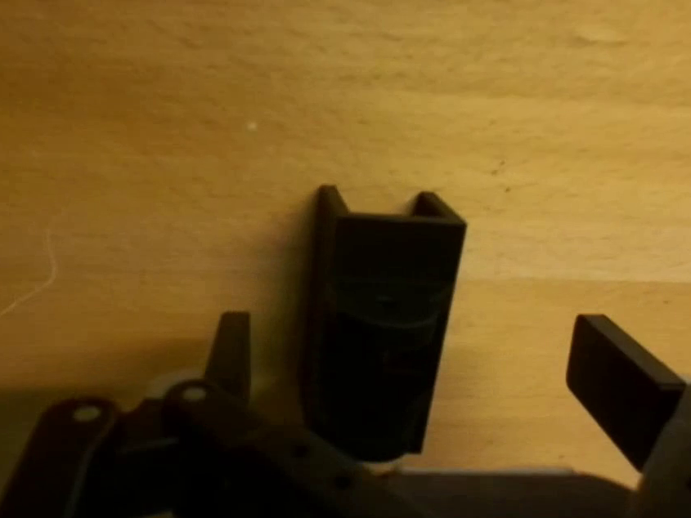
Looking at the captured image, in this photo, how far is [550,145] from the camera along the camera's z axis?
19.1 centimetres

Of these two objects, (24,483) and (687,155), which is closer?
(24,483)

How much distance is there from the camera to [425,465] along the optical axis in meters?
0.23

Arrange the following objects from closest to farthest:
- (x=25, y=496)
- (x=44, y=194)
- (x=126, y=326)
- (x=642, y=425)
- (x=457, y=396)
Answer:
1. (x=25, y=496)
2. (x=642, y=425)
3. (x=44, y=194)
4. (x=126, y=326)
5. (x=457, y=396)

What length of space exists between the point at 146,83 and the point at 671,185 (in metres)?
0.17

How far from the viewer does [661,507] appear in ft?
0.27

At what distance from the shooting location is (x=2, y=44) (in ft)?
0.50

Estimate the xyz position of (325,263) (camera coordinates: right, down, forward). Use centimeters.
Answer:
(-0.6, 0.1, 17.0)

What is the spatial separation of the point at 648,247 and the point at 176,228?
15.7 centimetres

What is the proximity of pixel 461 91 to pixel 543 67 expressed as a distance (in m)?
0.03

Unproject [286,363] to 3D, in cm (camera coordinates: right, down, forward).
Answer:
(-2.0, 3.6, 20.5)

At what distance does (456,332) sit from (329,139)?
8.2 centimetres

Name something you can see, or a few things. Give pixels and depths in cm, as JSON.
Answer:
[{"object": "black bracket", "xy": [383, 331], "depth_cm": 16.3}]

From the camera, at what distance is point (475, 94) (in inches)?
7.10

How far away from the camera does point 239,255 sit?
187 millimetres

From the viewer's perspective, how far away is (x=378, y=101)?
17.6 cm

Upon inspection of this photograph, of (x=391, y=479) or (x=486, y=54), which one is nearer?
(x=391, y=479)

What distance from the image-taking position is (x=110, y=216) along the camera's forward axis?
175 mm
